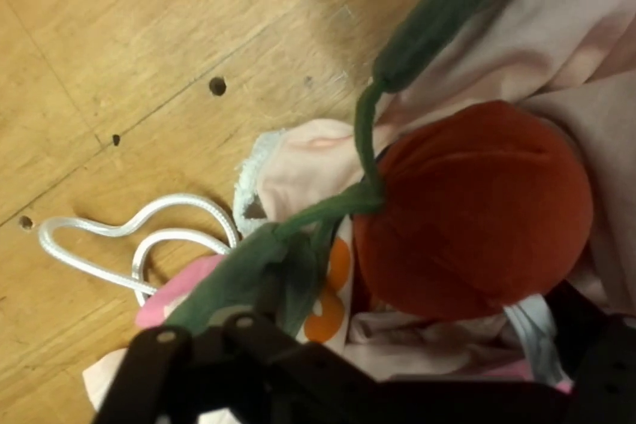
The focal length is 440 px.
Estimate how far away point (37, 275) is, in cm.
28.9
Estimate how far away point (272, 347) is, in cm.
10.3
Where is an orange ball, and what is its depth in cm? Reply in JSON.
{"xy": [473, 241], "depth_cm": 12.5}
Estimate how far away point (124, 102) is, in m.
0.244
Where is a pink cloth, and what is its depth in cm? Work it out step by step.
Position in the image: (161, 303)
Edge pixels: (139, 327), (207, 256)
Size in the image = √((207 - 139)² + (327 - 256)²) = 98 px
Real size ≈ 5.5 cm
Depth = focal length · real size / size in the image = 440 · 5.5 / 98 = 24.7 cm
